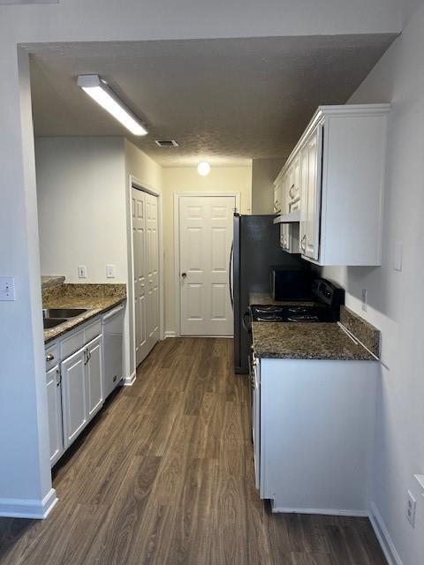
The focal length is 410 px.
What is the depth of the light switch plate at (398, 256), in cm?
174.0
